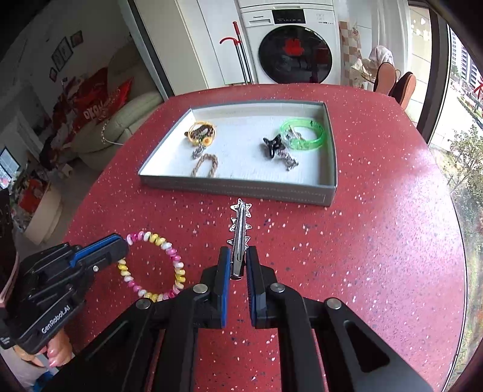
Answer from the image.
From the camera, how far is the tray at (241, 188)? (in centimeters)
That's 22.4 centimeters.
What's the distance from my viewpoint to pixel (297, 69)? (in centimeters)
Approximately 95.9 centimeters.
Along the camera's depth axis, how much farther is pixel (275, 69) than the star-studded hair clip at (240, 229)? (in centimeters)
It's 86.9 centimeters deeper.
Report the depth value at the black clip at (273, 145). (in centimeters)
Its depth is about 25.8 centimeters.
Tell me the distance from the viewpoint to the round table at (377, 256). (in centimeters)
About 15.4 centimeters.
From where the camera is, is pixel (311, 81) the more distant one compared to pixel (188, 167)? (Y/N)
Y
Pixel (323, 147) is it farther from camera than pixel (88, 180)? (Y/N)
N
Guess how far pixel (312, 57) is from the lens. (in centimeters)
Close to 84.5 centimeters.
